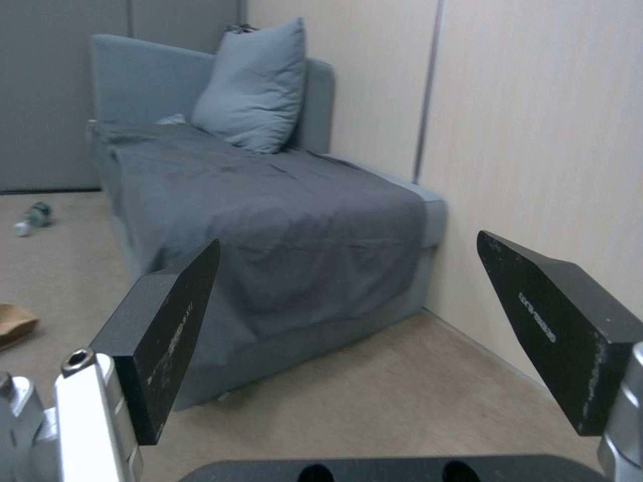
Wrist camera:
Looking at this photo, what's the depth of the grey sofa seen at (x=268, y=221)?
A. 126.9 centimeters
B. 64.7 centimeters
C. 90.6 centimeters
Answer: B
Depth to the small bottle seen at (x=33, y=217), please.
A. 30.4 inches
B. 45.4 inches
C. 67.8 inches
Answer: B
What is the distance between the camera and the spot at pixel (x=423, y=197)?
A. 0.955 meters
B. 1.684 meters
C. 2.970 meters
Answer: A
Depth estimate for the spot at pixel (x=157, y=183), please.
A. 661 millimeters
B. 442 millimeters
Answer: A
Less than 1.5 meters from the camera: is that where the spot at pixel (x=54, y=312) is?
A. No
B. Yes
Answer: B
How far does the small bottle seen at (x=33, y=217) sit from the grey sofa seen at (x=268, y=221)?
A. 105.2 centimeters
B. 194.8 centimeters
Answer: A
